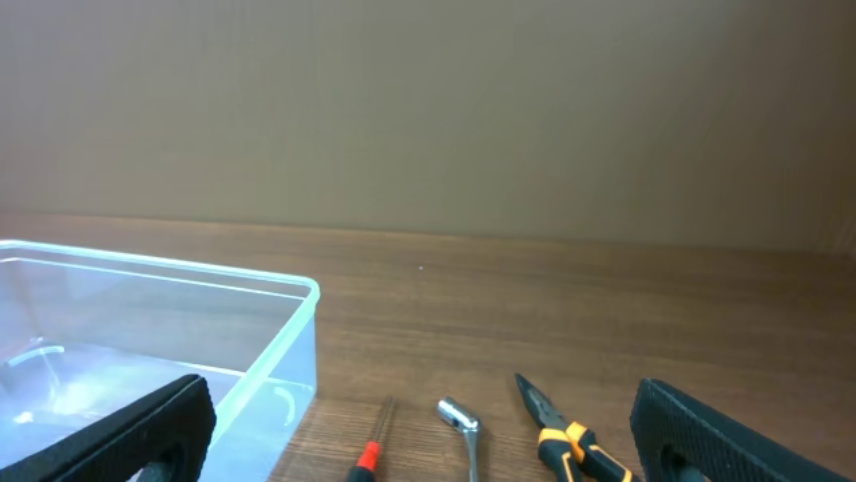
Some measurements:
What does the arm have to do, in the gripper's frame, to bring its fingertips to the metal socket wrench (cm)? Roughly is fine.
Head 2 cm right, 18 cm down and 17 cm forward.

